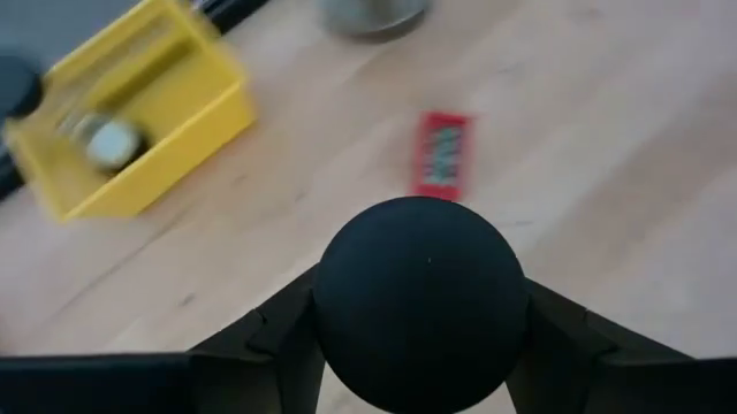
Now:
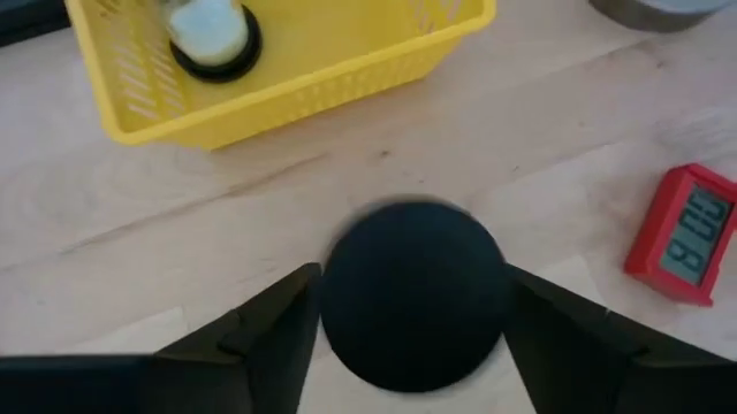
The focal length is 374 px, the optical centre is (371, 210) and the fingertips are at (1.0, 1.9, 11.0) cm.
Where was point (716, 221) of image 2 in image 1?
[458, 139]
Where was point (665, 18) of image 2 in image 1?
[395, 29]
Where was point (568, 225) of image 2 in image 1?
[371, 179]
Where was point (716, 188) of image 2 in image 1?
[449, 122]
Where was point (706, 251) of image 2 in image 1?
[457, 160]
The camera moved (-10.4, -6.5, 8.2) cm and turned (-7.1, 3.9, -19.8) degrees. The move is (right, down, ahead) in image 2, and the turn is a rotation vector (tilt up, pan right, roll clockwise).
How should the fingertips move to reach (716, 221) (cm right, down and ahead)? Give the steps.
Same point in image 1: (458, 139)
Lens distortion: small
Corrected for the turn = (458, 139) rotated by (7.1, -3.9, 19.8) degrees = (461, 122)
Parallax in x = 461 - 716 = -255 px
Pixels from centre = 461 - 371 = 90 px
Depth = (focal length * move right - pixels from centre * move ahead) / parallax = (374 * (-10.4) - 90 * 8.2) / (-255) = (-3889.6 - 738) / (-255) = -4627.6 / (-255) = 18.1 cm
Right of the camera: about 16.9 cm
Down from the camera: about 0.5 cm
From the fingertips = (right, down, depth) - fingertips = (16.9, 0.5, 18.1) - (1.0, 1.9, 11.0) = (15.9, -1.4, 7.1) cm
Between the fingers? no
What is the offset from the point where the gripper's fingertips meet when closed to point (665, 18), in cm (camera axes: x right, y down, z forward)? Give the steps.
Same point in image 1: (395, 29)
Lens distortion: small
Corrected for the turn = (395, 29) rotated by (7.1, -3.9, 19.8) degrees = (443, -13)
Parallax in x = 443 - 665 = -222 px
Pixels from centre = 443 - 371 = 72 px
Depth = (focal length * move right - pixels from centre * move ahead) / parallax = (374 * (-10.4) - 72 * 8.2) / (-222) = (-3889.6 - 590.4) / (-222) = -4480 / (-222) = 20.2 cm
Right of the camera: about 16.1 cm
Down from the camera: about -10.5 cm
From the fingertips = (right, down, depth) - fingertips = (16.1, -10.5, 20.2) - (1.0, 1.9, 11.0) = (15.1, -12.4, 9.2) cm
Between the fingers? no
